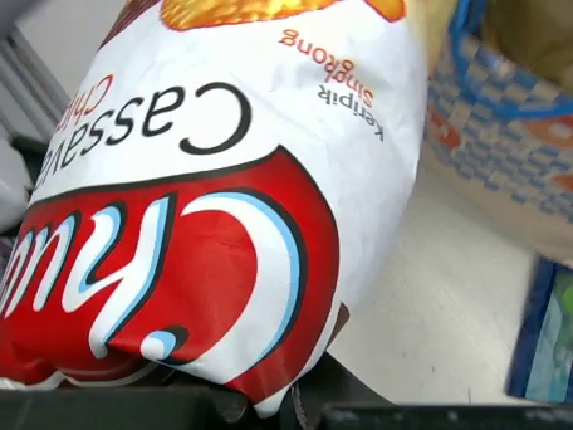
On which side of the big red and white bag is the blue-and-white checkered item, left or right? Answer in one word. Right
what is distance of the spot at (x=362, y=33) to the camera The spot at (x=362, y=33) sits about 11.7 centimeters away.
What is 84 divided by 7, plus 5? It is 17.
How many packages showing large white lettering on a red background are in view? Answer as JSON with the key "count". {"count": 1}
If I drew a straight line from the spot at (x=557, y=384) to the Chulo bag at (x=205, y=191), how long would it be? 45.5 centimeters or so.
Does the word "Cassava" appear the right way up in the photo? No, it appears upside down.
